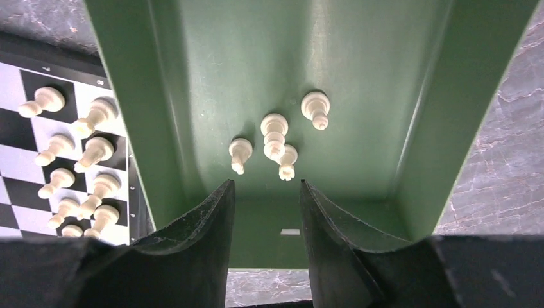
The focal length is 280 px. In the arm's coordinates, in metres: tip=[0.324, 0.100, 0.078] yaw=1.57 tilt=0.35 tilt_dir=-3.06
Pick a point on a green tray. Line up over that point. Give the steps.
Green tray: at (214, 63)
Going straight down, the gripper lands at: (268, 163)
Offset right in the image ≈ -0.036 m
Offset up in the image ≈ 0.051 m
Image right, in the arm's axes = (cos(yaw), sin(yaw)) = (cos(1.57), sin(1.57)) = (0.001, 1.000)
Image up, in the arm's axes = (-sin(yaw), cos(yaw)) = (-1.000, 0.001)
Move = offset right × image right + offset up × image up = -0.036 × (0.001, 1.000) + 0.051 × (-1.000, 0.001) = (-0.051, -0.036) m
Target = tip + move = (0.324, 0.100) + (-0.051, -0.036) = (0.273, 0.064) m
Distance to move = √((-0.051)² + (-0.036)²) = 0.062 m
Lined up before the move (within 0.02 m)? 0.062 ≥ 0.02, so no
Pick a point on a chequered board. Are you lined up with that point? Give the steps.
Chequered board: at (27, 211)
Going straight down, the gripper lands at: (268, 163)
Offset right in the image ≈ -0.209 m
Offset up in the image ≈ -0.068 m
Image right, in the arm's axes = (cos(yaw), sin(yaw)) = (cos(1.57), sin(1.57)) = (0.001, 1.000)
Image up, in the arm's axes = (-sin(yaw), cos(yaw)) = (-1.000, 0.001)
Move = offset right × image right + offset up × image up = -0.209 × (0.001, 1.000) + (-0.068) × (-1.000, 0.001) = (0.068, -0.209) m
Target = tip + move = (0.324, 0.100) + (0.068, -0.209) = (0.392, -0.109) m
Distance to move = √(0.068² + (-0.209)²) = 0.220 m
Lined up (within 0.02 m)? 0.220 ≥ 0.02, so no
